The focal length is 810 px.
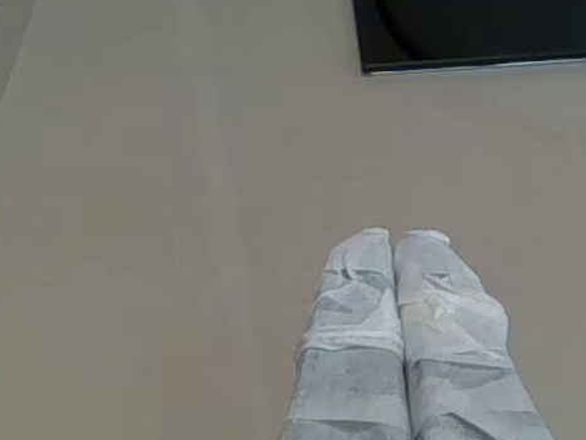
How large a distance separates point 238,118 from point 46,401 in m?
0.160

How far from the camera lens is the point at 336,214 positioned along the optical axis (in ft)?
1.091

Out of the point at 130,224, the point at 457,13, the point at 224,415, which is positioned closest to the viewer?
the point at 224,415

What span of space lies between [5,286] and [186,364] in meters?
0.083

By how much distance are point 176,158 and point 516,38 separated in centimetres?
17.9

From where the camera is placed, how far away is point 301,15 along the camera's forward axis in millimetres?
439

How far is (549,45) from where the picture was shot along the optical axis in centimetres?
40.8

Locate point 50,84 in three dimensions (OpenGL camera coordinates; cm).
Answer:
(-11.6, 6.4, -40.9)

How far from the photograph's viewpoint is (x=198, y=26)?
0.437 metres

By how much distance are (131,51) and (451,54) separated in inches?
6.23

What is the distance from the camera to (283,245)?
32.3cm

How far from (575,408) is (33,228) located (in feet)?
0.723

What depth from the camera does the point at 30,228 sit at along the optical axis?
0.339 metres

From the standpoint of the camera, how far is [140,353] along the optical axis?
0.951 ft

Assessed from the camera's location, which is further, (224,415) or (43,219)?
(43,219)

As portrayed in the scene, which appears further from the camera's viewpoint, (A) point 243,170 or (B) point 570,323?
(A) point 243,170

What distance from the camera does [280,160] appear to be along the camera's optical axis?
359 millimetres

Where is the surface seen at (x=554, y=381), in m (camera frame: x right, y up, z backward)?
(0.088, -0.055, -0.269)

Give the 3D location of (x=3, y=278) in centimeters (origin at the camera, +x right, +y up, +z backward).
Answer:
(-11.2, -2.3, -32.0)

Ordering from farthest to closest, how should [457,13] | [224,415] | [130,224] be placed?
[457,13], [130,224], [224,415]

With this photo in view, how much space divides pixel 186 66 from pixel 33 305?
0.155 m

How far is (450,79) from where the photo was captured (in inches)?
15.51
